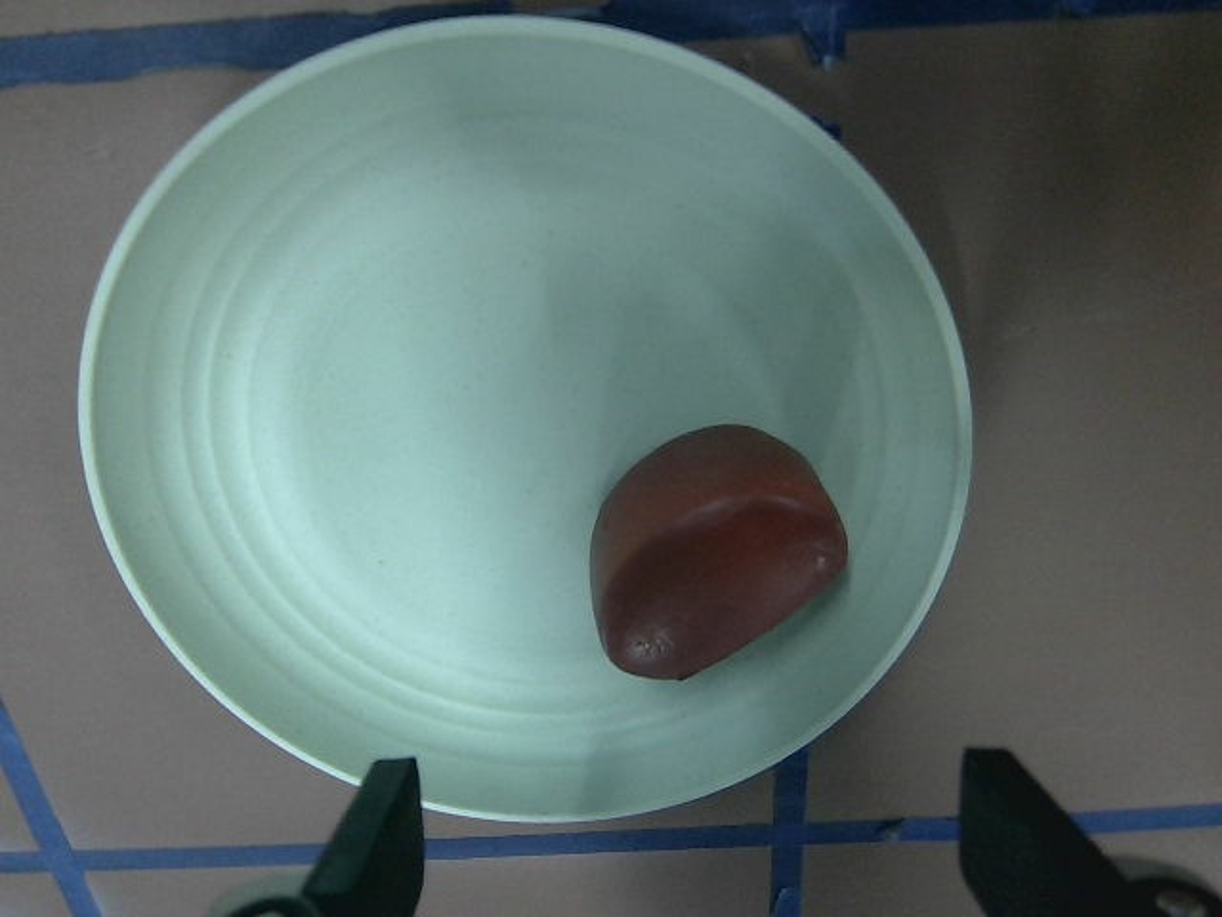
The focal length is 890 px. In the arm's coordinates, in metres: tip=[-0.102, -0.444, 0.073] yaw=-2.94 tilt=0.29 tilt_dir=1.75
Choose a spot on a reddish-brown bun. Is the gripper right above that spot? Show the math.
Reddish-brown bun: pixel (718, 553)
Going straight down, the gripper lands at: (672, 636)
Gap right in the image ≈ 0.010 m
Gap up in the image ≈ 0.022 m
Image right, in the arm's axes = (cos(yaw), sin(yaw)) = (cos(-2.94), sin(-2.94)) = (-0.980, -0.200)
Image up, in the arm's axes = (-sin(yaw), cos(yaw)) = (0.200, -0.980)
Move = gap right × image right + gap up × image up = 0.010 × (-0.980, -0.200) + 0.022 × (0.200, -0.980) = (-0.005, -0.024) m
New position = tip + move = (-0.102, -0.444) + (-0.005, -0.024) = (-0.107, -0.468) m
Distance to move = √((-0.005)² + (-0.024)²) = 0.025 m
Lined up (within 0.02 m)? 0.025 ≥ 0.02, so no
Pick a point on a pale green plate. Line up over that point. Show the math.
Pale green plate: pixel (289, 384)
Going straight down, the gripper lands at: (672, 636)
Gap right in the image ≈ -0.092 m
Gap up in the image ≈ 0.051 m
Image right, in the arm's axes = (cos(yaw), sin(yaw)) = (cos(-2.94), sin(-2.94)) = (-0.980, -0.200)
Image up, in the arm's axes = (-sin(yaw), cos(yaw)) = (0.200, -0.980)
Move = gap right × image right + gap up × image up = -0.092 × (-0.980, -0.200) + 0.051 × (0.200, -0.980) = (0.100, -0.032) m
New position = tip + move = (-0.102, -0.444) + (0.100, -0.032) = (-0.002, -0.476) m
Distance to move = √(0.100² + (-0.032)²) = 0.105 m
Lined up already (within 0.02 m)? 0.105 ≥ 0.02, so no
